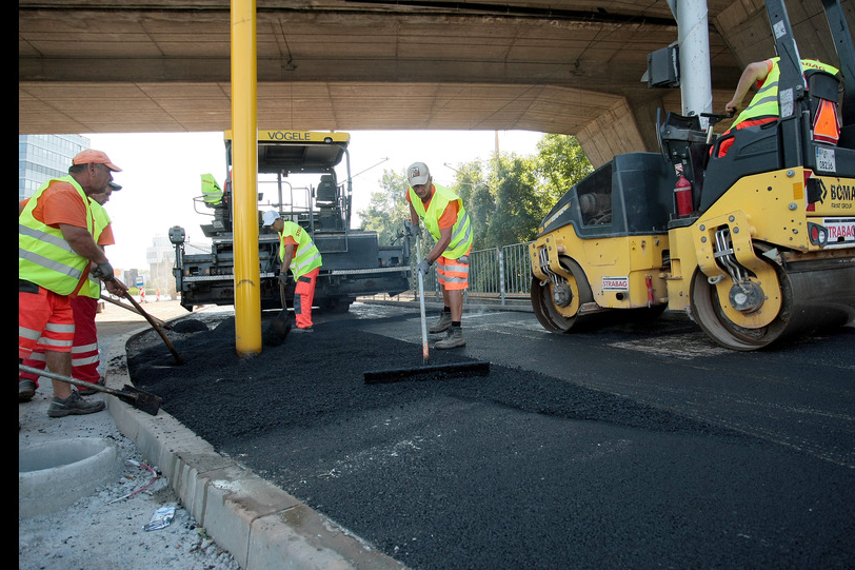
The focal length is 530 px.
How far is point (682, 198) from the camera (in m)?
4.23
